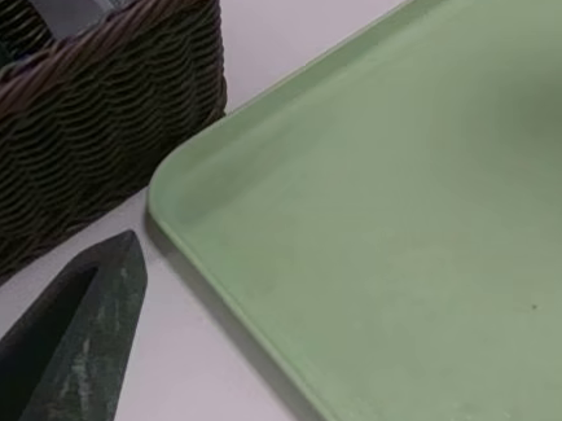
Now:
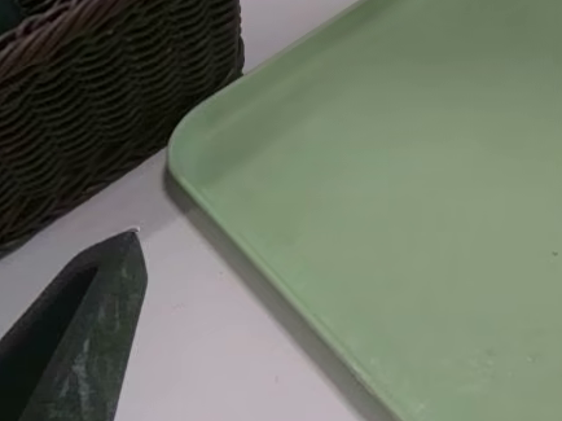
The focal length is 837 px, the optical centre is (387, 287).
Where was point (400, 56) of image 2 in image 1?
[383, 98]
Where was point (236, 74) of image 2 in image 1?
[218, 114]
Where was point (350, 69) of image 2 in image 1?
[333, 110]
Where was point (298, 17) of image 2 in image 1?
[282, 55]
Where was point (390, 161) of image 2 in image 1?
[371, 206]
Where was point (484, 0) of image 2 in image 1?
[468, 42]
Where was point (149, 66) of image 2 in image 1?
[130, 109]
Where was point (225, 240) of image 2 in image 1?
[206, 284]
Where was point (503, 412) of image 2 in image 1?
out of view
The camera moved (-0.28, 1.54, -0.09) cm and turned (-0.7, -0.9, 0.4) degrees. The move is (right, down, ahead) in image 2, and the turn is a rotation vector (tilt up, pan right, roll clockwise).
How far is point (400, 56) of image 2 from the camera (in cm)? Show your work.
In image 1: (383, 98)
Lens distortion: small
Corrected for the turn = (383, 98) rotated by (0.7, 0.9, -0.4) degrees = (395, 87)
Disparity in y = 87 - 56 = 31 px
Pixels from centre = 87 - 287 = -200 px
Depth = (focal length * move down - pixels from centre * move ahead) / disparity = (837 * 1.54 - (-200) * (-0.09)) / 31 = (1288.98 - 18) / 31 = 1270.98 / 31 = 41.0 cm
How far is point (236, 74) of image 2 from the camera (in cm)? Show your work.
In image 1: (218, 114)
Lens distortion: small
Corrected for the turn = (218, 114) rotated by (0.7, 0.9, -0.4) degrees = (230, 105)
Disparity in y = 105 - 74 = 31 px
Pixels from centre = 105 - 287 = -182 px
Depth = (focal length * move down - pixels from centre * move ahead) / disparity = (837 * 1.54 - (-182) * (-0.09)) / 31 = (1288.98 - 16.38) / 31 = 1272.6 / 31 = 41.1 cm
